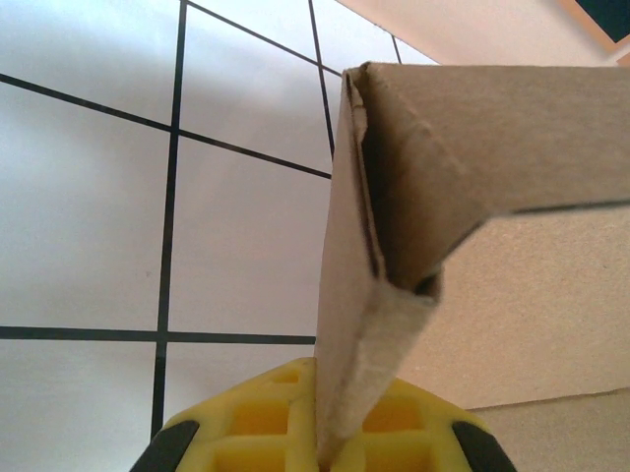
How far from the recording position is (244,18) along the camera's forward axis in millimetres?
258

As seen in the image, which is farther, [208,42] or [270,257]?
[208,42]

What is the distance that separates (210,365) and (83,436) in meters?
0.046

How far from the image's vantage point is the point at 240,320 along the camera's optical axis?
0.167 meters

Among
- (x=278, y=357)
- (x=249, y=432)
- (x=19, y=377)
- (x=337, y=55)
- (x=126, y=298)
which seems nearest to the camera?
(x=249, y=432)

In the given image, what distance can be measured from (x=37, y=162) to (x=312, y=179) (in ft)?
0.438

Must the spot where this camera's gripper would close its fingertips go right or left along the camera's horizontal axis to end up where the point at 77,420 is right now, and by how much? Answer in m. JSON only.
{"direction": "left", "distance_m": 0.076}

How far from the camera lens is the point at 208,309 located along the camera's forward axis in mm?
161

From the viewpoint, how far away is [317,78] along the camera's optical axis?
276 mm

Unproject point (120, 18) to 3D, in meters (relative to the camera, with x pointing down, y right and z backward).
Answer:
(-0.114, -0.099, -0.199)

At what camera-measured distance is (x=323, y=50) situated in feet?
0.972

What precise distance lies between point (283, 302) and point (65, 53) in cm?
14.9

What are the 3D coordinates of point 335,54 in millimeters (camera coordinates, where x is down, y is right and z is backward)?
(-144, 17, -304)

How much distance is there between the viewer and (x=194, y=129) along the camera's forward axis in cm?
19.6

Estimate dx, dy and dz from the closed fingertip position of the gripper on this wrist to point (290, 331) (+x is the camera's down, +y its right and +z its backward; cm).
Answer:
(0.9, -1.2, -8.5)

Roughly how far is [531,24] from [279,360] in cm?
46.0

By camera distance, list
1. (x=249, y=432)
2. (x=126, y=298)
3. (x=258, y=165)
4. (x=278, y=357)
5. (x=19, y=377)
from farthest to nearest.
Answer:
1. (x=258, y=165)
2. (x=278, y=357)
3. (x=126, y=298)
4. (x=19, y=377)
5. (x=249, y=432)

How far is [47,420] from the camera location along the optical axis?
118 mm

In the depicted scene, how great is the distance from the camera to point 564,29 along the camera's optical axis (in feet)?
1.425

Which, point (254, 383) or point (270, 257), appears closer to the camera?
point (254, 383)

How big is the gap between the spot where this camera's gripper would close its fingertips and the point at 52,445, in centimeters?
8.8

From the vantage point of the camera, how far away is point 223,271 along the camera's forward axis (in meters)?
0.172

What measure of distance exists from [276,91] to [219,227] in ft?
0.361

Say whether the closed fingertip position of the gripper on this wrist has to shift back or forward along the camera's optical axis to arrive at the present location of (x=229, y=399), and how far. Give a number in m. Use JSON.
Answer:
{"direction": "back", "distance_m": 0.022}

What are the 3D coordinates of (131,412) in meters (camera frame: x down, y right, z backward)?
(0.059, -0.062, -0.131)

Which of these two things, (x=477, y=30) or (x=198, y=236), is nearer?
(x=198, y=236)

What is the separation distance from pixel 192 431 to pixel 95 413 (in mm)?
86
